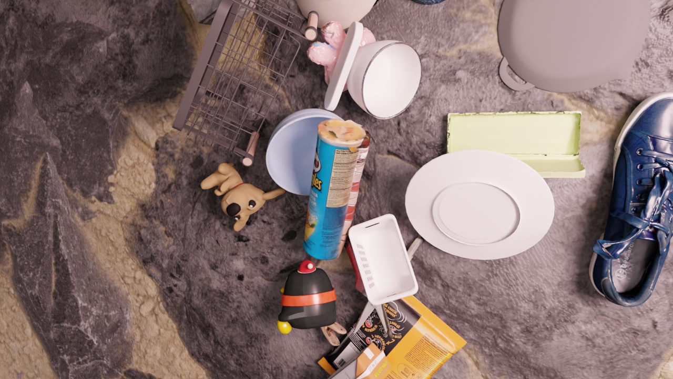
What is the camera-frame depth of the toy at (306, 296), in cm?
82.9
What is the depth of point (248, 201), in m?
0.796
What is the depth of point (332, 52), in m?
0.726
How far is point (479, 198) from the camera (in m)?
0.694
